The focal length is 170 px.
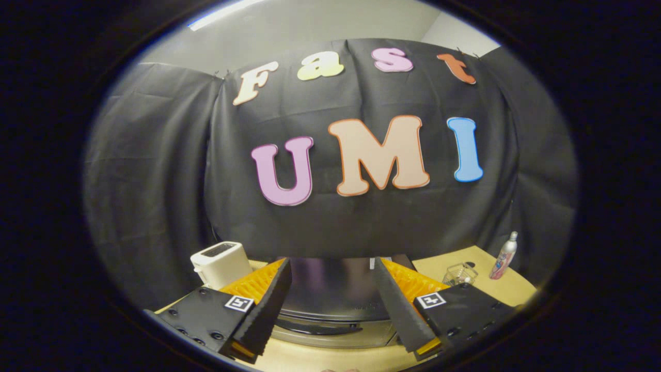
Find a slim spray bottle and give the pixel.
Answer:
[503, 256]

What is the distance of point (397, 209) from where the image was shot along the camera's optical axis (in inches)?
24.69

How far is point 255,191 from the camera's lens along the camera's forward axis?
73.4cm

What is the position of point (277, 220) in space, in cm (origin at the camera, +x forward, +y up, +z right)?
(72.3, -14.4, -25.6)

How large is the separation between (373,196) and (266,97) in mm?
752

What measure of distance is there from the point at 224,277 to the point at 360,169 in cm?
66.5

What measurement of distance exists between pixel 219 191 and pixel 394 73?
112.0 cm

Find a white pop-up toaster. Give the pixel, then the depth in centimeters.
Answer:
(221, 264), 42.1 centimeters

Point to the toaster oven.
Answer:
(330, 294)

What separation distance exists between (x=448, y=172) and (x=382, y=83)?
1.694ft

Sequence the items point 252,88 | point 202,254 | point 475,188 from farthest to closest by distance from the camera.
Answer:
1. point 252,88
2. point 475,188
3. point 202,254

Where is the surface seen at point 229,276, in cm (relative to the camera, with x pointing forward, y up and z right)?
(43.0, -33.1, -36.3)

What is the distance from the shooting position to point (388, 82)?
0.564m

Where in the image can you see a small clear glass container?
(459,274)

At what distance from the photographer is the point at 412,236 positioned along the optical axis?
2.059 feet

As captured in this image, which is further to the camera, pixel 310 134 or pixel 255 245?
pixel 255 245

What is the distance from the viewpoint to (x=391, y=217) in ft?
2.085

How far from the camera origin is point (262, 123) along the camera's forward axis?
2.278 ft

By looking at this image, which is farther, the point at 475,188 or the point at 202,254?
the point at 475,188

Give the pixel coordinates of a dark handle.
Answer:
[320, 328]

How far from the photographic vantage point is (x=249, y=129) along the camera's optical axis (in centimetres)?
71.1

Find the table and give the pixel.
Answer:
(508, 289)

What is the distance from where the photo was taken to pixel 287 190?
0.703m
